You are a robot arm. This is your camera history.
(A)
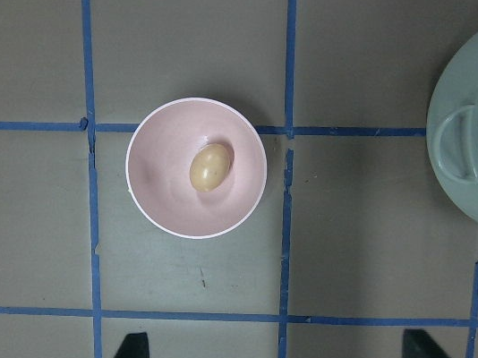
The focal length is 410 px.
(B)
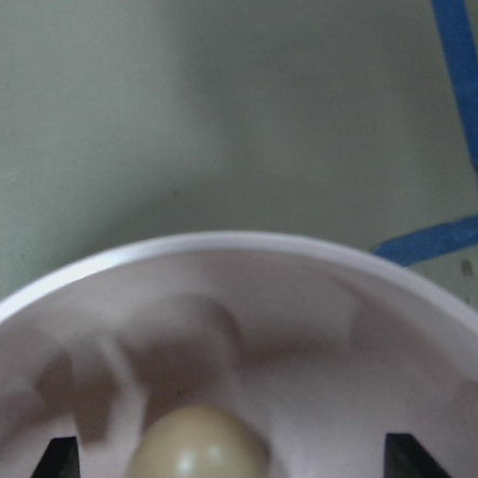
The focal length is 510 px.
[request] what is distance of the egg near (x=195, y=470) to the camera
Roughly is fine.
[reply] 14 cm.
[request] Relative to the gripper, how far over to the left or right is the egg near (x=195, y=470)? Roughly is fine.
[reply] Left: 1 cm.
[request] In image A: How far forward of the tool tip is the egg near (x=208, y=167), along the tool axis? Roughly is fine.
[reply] 31 cm.
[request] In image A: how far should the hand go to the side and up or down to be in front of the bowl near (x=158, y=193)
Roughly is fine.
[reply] Left: 11 cm and up: 2 cm.
